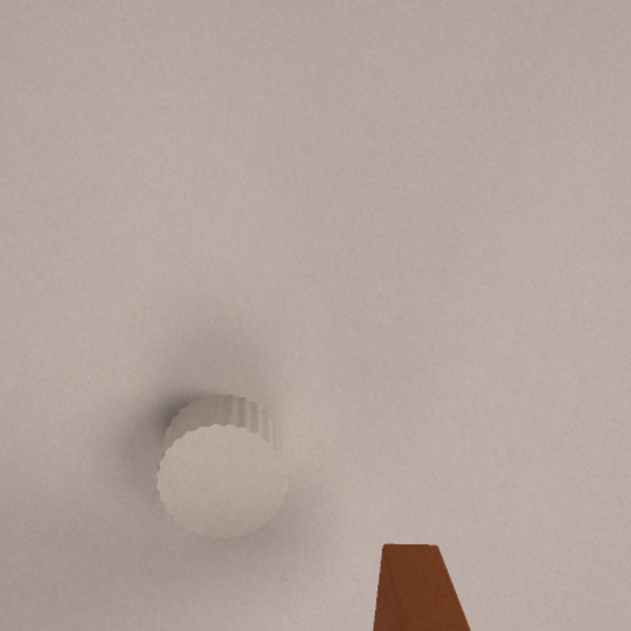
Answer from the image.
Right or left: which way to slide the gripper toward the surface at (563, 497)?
right

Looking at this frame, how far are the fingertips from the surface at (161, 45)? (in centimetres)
~8.1cm

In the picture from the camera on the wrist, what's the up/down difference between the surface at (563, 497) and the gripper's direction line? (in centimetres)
up: 0.2cm

